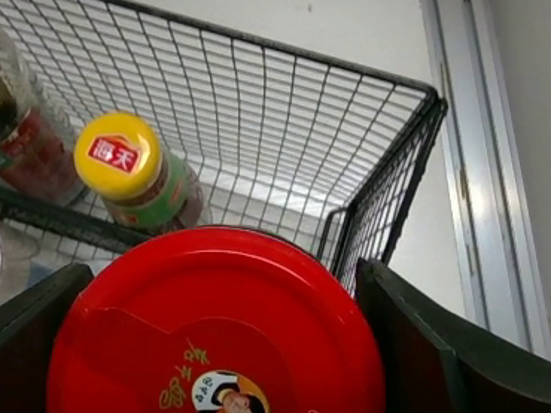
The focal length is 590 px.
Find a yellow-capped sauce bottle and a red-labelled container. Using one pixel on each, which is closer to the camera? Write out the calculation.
Yellow-capped sauce bottle: at (151, 193), depth ≈ 24.6 cm
Red-labelled container: at (218, 386), depth ≈ 10.7 cm
Compare the depths: 10.7 < 24.6
Closer to the camera: red-labelled container
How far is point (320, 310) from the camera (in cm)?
10.8
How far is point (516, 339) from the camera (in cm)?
44.4
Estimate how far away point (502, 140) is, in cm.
48.1
